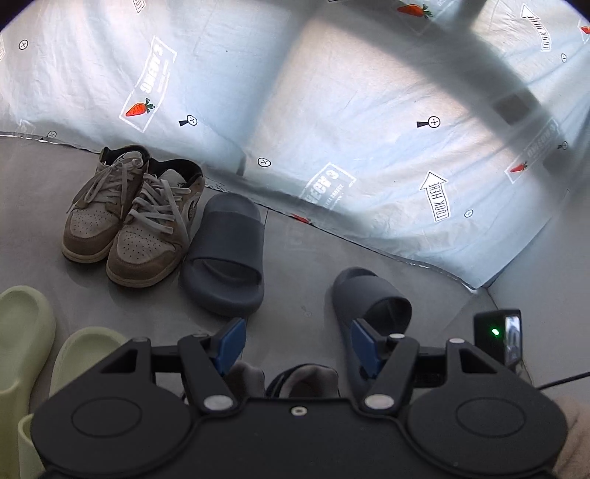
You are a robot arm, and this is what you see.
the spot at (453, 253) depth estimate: 69 cm.
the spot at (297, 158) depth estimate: 55 cm.
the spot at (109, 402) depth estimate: 5 cm.
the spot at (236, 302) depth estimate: 33 cm.
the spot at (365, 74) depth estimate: 42 cm.
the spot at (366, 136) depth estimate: 51 cm.
